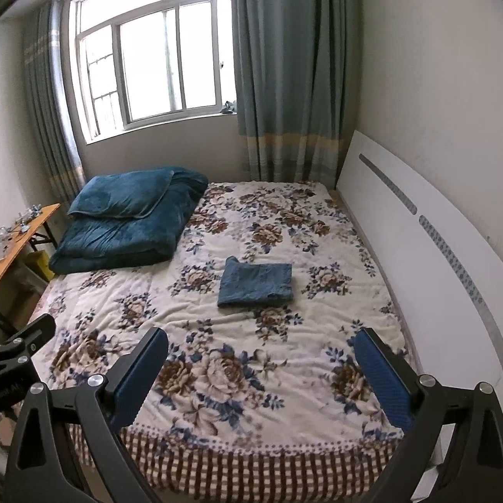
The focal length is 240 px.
The camera sees the white headboard @ (444, 271) at a depth of 62.7cm.
The maximum extent of the pants @ (256, 285) is roughly 29.1cm.
